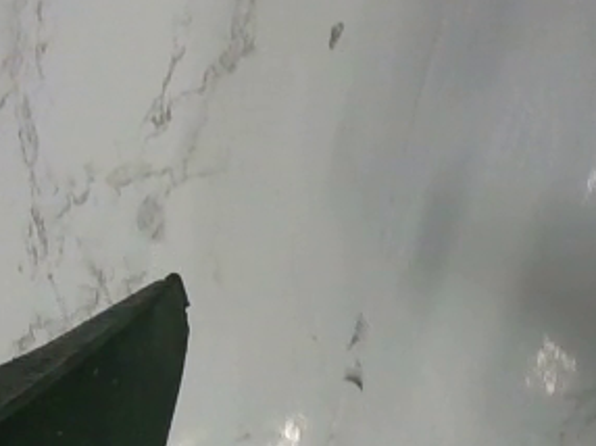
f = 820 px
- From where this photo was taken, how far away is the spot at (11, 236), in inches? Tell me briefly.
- The distance from the camera to the spot at (11, 236) is 11.8 in.
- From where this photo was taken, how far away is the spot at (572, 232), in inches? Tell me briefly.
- The distance from the camera to the spot at (572, 232) is 6.1 in.
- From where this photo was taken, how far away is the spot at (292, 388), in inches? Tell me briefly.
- The distance from the camera to the spot at (292, 388) is 8.4 in.
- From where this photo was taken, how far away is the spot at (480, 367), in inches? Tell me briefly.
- The distance from the camera to the spot at (480, 367) is 6.9 in.
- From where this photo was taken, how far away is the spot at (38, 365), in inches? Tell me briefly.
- The distance from the camera to the spot at (38, 365) is 4.3 in.
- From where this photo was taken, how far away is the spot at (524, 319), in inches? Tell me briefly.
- The distance from the camera to the spot at (524, 319) is 6.5 in.
